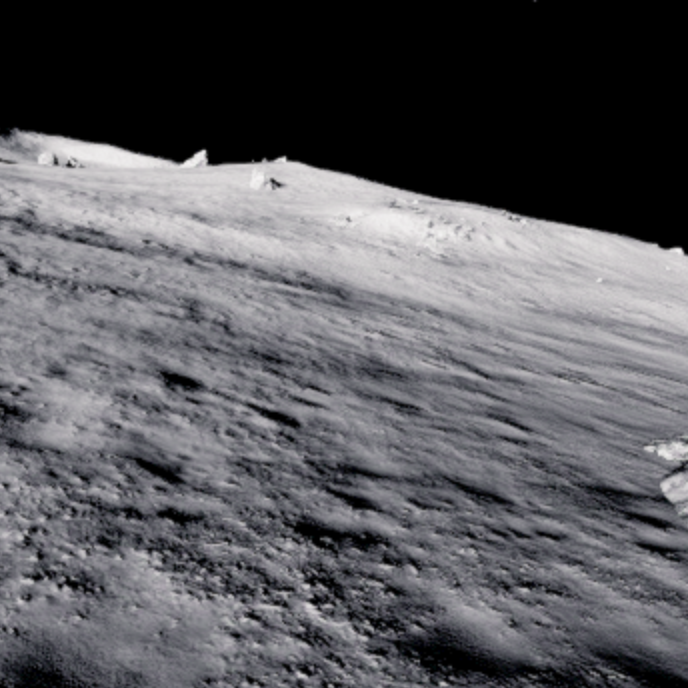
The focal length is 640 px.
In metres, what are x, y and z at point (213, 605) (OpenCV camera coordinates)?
(-0.97, 1.98, 5.04)

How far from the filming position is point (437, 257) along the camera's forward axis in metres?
50.3

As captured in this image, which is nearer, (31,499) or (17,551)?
(17,551)

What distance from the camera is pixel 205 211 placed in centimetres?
5586

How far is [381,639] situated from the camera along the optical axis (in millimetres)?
4824

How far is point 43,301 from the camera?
53.3 feet

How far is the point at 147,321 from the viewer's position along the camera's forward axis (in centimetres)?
1614

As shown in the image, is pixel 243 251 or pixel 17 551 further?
pixel 243 251

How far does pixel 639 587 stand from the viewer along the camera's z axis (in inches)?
245

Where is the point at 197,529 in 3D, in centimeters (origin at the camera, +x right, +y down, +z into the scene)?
(-135, 175, 628)

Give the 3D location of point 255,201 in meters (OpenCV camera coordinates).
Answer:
(-8.87, -14.87, 67.99)

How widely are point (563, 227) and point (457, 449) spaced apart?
67.0 m

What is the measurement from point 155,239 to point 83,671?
3608 cm

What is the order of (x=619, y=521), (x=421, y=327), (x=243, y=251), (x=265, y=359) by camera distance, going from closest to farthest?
(x=619, y=521) < (x=265, y=359) < (x=421, y=327) < (x=243, y=251)

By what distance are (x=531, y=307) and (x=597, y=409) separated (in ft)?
79.1

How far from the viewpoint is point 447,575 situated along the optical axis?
5968mm

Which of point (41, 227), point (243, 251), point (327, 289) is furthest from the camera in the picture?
point (243, 251)

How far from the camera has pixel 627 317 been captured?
40861mm

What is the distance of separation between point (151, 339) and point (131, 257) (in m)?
15.3

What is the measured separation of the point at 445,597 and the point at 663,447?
8.67 meters

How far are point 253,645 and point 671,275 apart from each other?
64.9m

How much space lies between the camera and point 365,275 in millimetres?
39352

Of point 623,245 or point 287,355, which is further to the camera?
point 623,245
